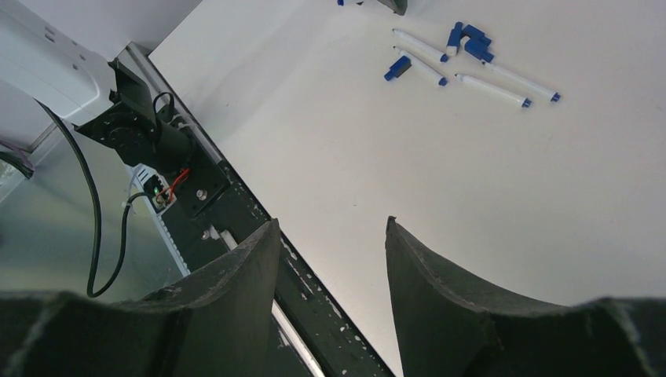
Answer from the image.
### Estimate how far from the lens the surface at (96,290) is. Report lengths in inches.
Estimated at 18.5 in.

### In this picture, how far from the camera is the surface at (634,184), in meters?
The depth is 0.292 m.

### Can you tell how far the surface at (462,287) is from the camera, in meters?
Its depth is about 0.079 m.

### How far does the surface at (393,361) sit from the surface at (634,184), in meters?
The distance is about 0.265 m.

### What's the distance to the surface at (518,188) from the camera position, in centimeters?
32.3 cm, roughly.

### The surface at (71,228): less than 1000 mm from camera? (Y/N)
Y

